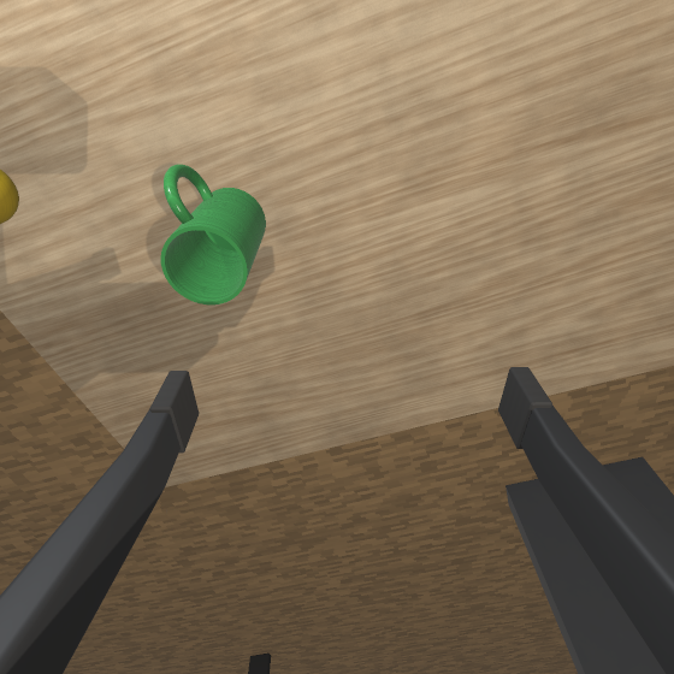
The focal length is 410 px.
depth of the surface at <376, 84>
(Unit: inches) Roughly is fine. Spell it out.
Fourteen inches

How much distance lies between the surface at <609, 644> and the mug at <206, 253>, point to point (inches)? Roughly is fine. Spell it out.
Sixty-nine inches

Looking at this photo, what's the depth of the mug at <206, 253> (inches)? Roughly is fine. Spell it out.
Sixteen inches

